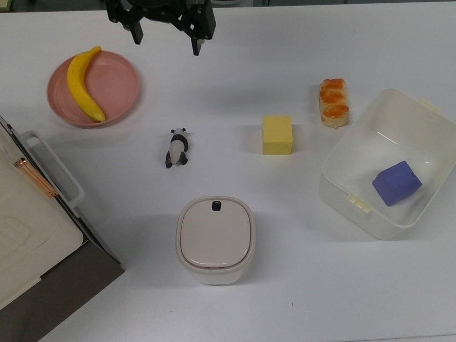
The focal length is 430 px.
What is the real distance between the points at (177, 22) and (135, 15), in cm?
6.0
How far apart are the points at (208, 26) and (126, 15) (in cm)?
12.7
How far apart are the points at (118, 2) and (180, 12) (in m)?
0.09
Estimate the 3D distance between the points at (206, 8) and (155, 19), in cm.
7.7
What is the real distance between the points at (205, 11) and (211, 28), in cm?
3.8
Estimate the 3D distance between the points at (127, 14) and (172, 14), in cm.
8.6
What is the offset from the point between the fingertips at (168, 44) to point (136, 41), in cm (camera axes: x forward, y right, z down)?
-0.6, -4.8, -0.2
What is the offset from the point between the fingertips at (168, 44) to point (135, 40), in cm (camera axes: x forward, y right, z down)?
-0.9, -4.8, -0.3
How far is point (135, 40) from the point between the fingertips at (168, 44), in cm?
4.9
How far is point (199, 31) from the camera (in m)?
0.62
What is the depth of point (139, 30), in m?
0.66
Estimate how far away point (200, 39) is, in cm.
64.4
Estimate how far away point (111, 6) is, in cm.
60.0
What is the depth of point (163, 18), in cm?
59.0
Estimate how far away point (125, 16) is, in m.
0.63
